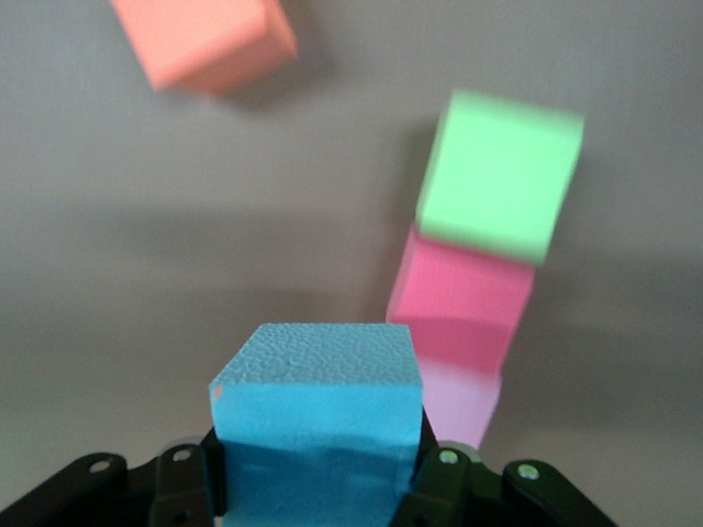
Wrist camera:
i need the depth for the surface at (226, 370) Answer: Roughly 13 cm.
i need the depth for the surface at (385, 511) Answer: Roughly 12 cm.
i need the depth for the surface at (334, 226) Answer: Roughly 27 cm.
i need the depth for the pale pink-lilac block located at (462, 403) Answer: Roughly 18 cm.
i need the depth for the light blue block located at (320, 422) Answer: Roughly 12 cm.
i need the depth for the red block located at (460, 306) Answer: Roughly 17 cm.
